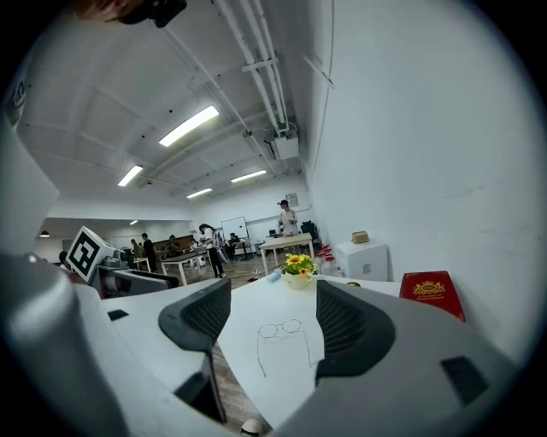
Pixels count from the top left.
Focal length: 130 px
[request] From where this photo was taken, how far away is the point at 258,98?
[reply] It's roughly 223.7 centimeters from the lens.
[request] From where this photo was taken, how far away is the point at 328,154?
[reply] It's roughly 157.2 centimeters from the lens.
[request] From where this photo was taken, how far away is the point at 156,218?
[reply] It's roughly 456.6 centimeters from the lens.
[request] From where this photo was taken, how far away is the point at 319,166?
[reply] It's roughly 229.3 centimeters from the lens.
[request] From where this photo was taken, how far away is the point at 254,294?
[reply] It's roughly 62.4 centimeters from the lens.
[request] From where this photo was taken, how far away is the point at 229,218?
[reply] It's roughly 603.0 centimeters from the lens.
